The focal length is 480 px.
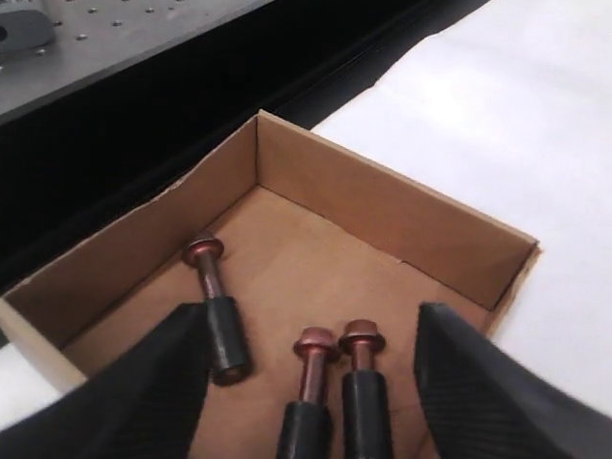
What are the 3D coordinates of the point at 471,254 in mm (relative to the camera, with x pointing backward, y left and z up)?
(-216, -74, -11)

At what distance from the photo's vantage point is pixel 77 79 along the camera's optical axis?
0.241 meters

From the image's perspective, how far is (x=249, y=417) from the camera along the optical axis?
190 mm

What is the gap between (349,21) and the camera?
397 mm

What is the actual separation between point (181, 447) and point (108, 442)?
4.0cm

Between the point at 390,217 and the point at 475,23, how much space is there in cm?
27.9

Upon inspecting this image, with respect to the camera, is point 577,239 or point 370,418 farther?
point 577,239

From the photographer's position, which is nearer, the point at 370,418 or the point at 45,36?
the point at 370,418

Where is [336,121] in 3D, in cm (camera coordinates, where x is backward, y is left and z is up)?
(-31.8, -2.1, 7.3)

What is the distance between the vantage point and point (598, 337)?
22.3 centimetres

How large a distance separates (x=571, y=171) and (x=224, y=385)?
0.242 metres

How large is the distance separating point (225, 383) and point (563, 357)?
0.147 metres

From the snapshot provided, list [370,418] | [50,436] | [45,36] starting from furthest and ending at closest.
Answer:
[45,36] > [370,418] > [50,436]

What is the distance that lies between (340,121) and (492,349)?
245 mm

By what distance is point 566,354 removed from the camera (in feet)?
0.711

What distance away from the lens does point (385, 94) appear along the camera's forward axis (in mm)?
341

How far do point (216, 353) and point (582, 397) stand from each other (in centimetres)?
15.3

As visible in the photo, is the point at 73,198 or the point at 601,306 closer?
the point at 601,306

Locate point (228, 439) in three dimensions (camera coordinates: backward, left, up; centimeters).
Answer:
(-18.5, 2.9, -7.9)

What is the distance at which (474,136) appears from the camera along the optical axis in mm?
314

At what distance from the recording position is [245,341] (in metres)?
0.201

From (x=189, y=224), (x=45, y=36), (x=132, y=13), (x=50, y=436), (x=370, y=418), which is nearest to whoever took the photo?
(x=50, y=436)

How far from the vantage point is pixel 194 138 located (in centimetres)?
31.2
